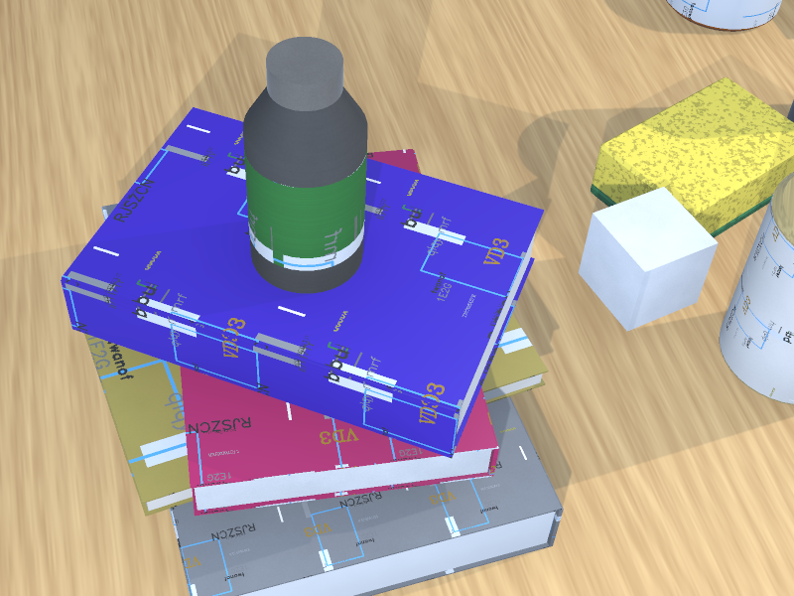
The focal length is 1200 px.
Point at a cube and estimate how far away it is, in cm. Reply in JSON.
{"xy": [646, 257], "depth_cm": 63.1}
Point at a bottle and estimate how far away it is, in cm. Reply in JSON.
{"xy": [306, 170], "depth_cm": 47.4}
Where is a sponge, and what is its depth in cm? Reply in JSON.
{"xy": [702, 156], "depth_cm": 70.1}
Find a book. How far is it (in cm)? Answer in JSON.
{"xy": [321, 347], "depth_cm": 51.0}
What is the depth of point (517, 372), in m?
0.579
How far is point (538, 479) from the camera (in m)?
0.554
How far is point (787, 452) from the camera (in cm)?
61.2
